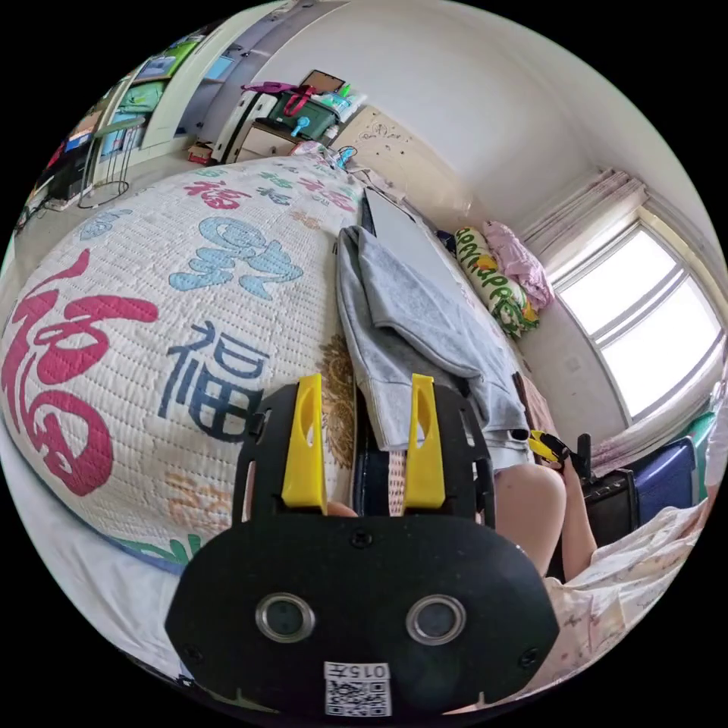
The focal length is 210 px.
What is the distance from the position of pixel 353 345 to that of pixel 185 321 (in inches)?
9.13

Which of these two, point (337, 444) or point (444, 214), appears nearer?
point (337, 444)

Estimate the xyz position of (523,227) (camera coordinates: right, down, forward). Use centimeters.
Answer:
(238.4, -217.7, 222.7)

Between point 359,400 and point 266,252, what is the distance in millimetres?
325

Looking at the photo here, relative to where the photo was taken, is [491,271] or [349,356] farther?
[491,271]

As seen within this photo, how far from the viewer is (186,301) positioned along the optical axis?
0.659ft

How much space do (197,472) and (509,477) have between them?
0.571 meters

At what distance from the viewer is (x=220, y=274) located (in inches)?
10.01

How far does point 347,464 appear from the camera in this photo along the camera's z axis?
24.5 cm

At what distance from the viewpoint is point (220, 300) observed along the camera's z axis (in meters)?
0.237

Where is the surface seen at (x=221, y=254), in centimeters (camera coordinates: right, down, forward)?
(-23.8, -19.2, 27.0)

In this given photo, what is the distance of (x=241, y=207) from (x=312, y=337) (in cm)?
39.5

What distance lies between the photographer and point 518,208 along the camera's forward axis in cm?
212.0

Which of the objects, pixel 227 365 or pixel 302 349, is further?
pixel 302 349

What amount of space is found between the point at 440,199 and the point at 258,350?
10.740 feet

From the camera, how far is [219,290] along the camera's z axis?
0.797ft

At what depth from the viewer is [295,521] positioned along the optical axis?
0.049 meters

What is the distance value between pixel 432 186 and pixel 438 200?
0.732 ft

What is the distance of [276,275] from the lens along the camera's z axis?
33.5cm

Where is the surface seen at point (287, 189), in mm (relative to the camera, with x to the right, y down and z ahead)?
(-276, -636, 550)

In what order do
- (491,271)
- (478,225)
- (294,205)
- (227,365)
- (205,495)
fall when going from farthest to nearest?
(478,225), (491,271), (294,205), (227,365), (205,495)

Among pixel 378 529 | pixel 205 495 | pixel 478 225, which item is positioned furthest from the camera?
pixel 478 225

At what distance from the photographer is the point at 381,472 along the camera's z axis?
255 millimetres
